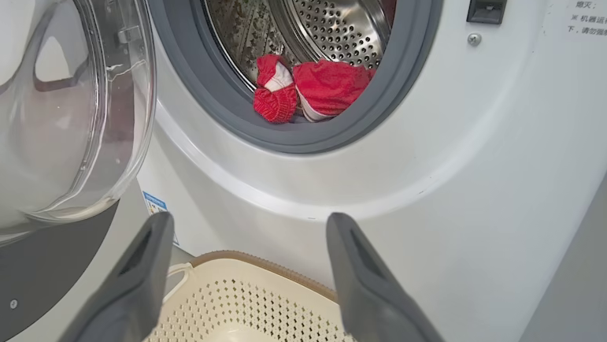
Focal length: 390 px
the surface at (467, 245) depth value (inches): 14.0
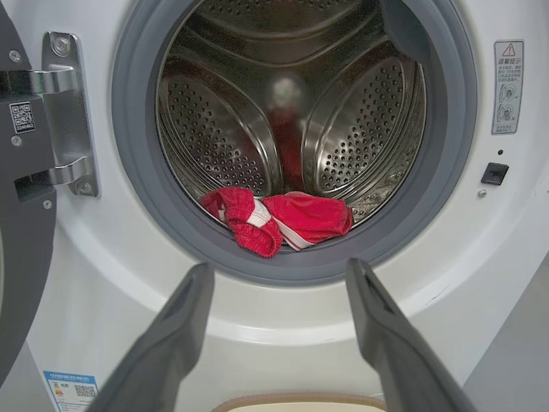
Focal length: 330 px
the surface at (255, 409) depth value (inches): 16.6
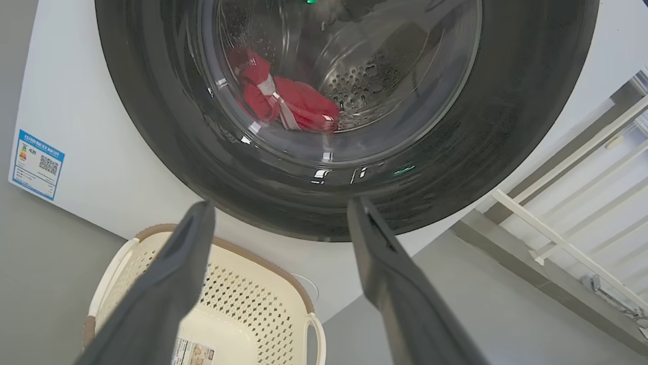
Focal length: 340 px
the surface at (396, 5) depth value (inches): 15.1
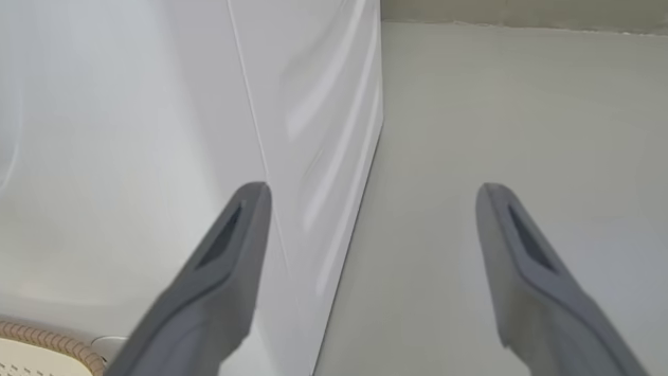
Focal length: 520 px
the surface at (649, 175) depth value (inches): 24.4
